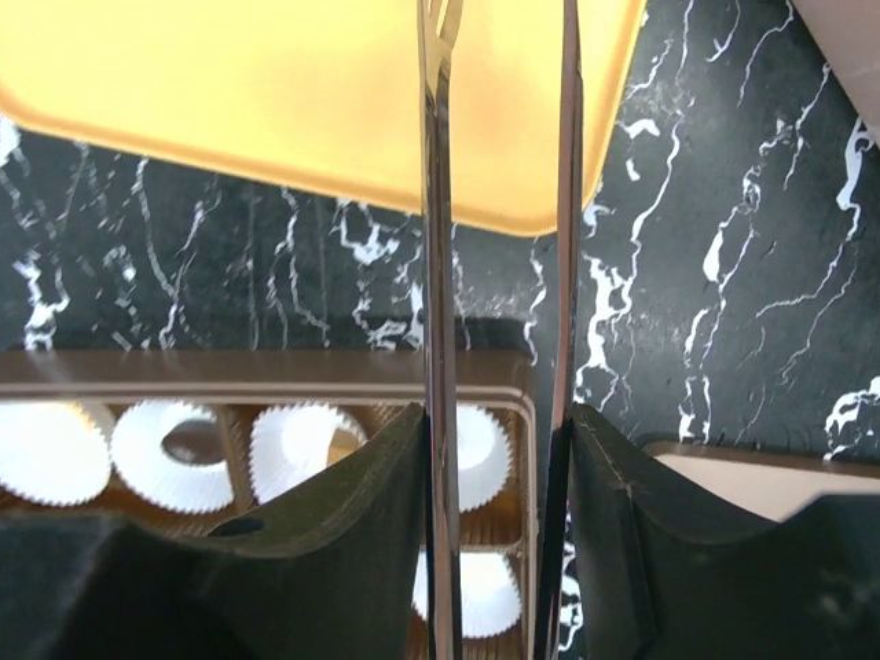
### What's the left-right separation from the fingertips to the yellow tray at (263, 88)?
About 0.113 metres left, I think.

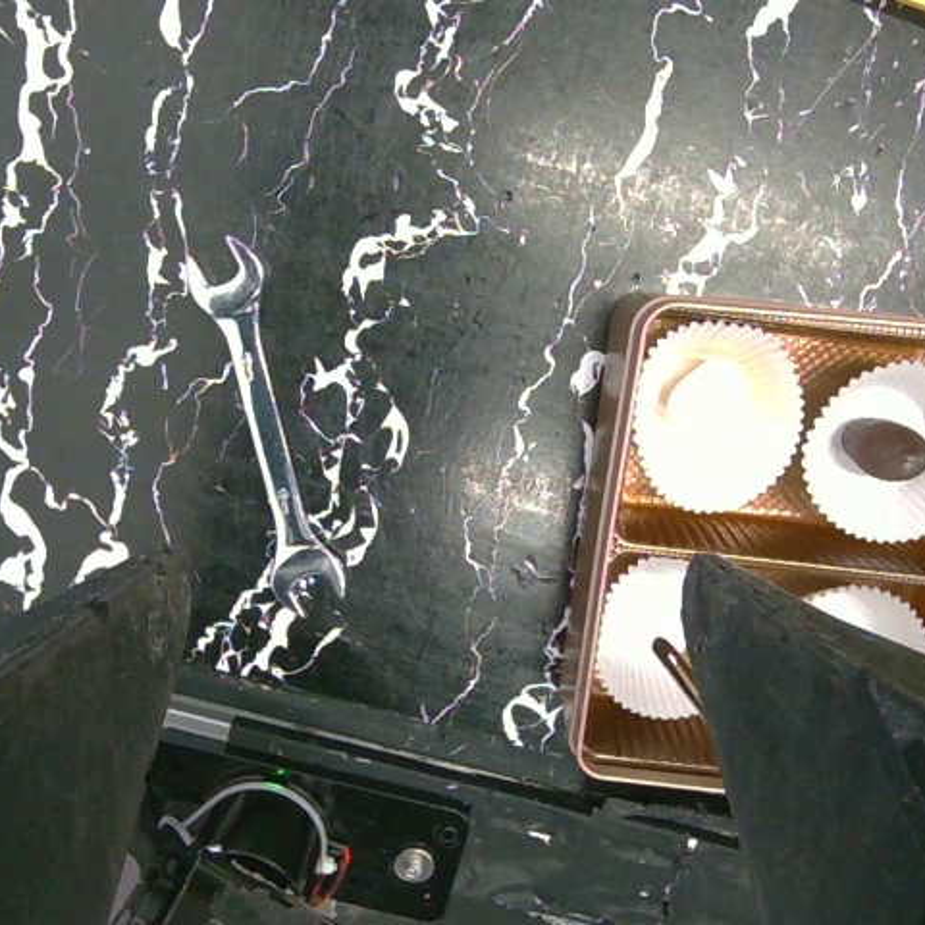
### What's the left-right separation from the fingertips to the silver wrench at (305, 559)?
About 0.063 metres left, I think.

